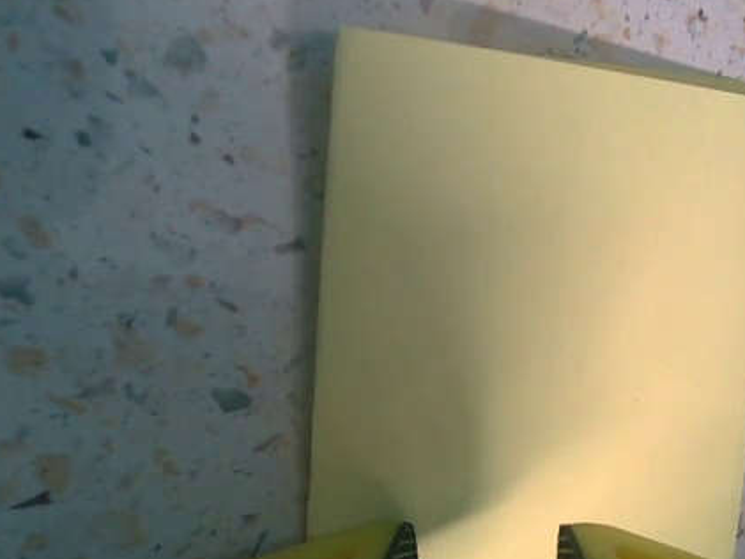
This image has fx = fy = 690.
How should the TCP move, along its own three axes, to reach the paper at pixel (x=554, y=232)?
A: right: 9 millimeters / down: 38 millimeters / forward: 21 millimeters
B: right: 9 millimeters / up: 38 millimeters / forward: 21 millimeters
B
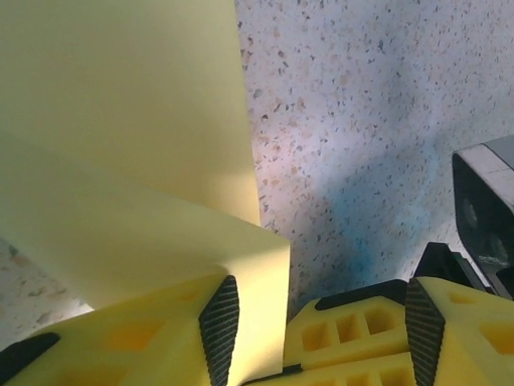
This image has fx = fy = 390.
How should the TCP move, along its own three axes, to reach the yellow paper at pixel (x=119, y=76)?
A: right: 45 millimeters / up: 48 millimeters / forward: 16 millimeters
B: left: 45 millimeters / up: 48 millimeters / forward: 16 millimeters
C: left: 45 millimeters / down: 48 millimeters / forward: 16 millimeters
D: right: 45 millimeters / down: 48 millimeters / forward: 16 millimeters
B
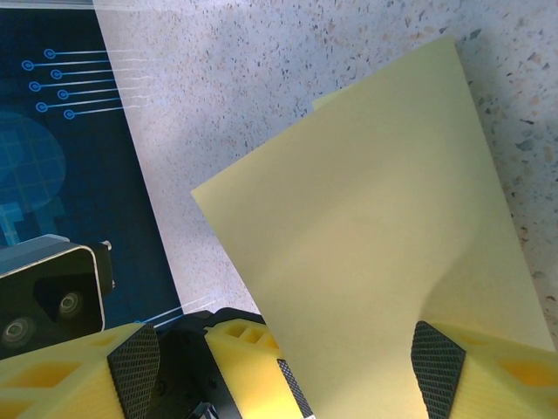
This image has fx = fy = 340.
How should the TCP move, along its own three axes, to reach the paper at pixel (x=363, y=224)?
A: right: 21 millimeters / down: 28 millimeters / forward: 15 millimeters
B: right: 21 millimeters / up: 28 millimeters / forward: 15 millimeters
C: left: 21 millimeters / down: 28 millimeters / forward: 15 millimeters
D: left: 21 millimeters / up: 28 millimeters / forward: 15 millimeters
B
